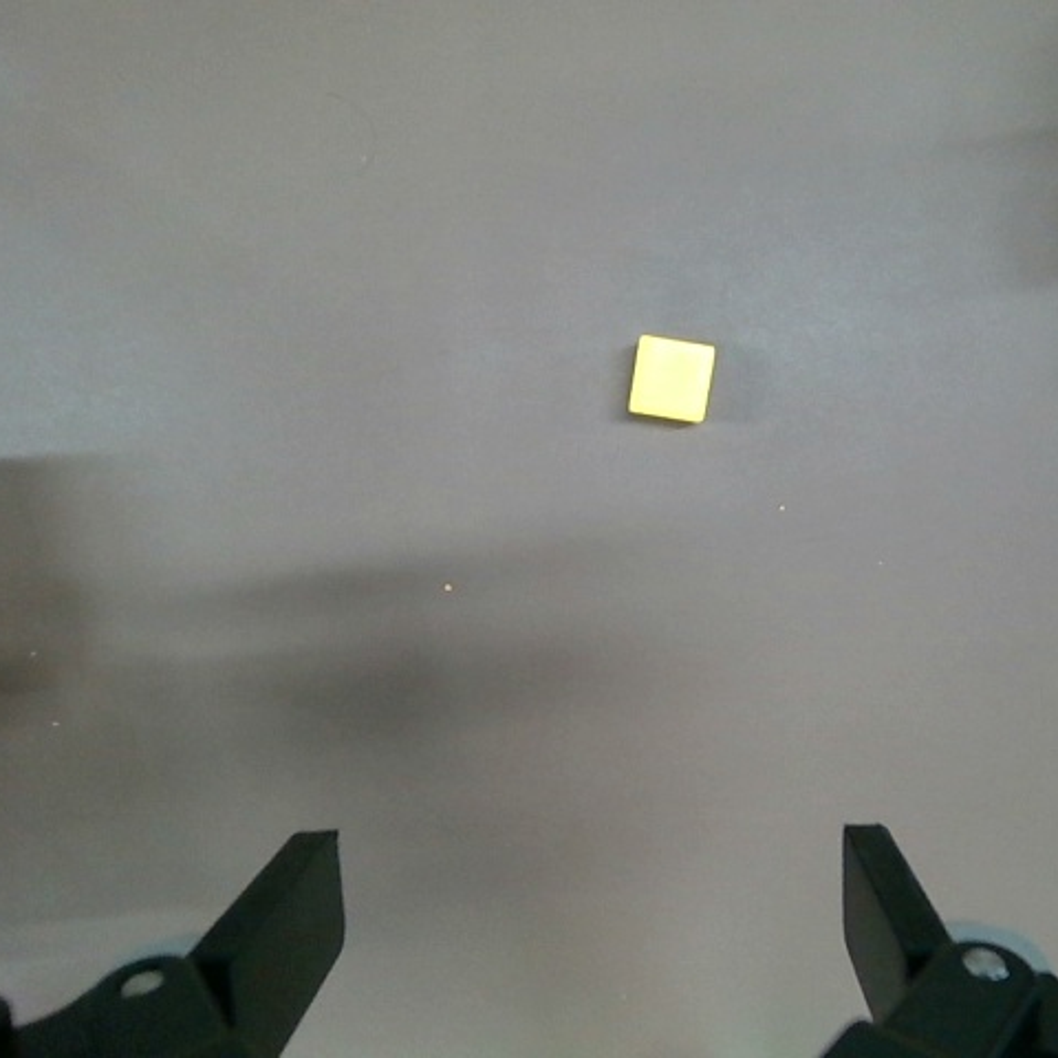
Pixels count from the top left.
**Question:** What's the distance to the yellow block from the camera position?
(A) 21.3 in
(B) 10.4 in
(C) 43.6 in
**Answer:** A

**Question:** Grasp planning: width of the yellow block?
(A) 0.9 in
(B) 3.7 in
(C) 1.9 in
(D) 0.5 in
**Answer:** C

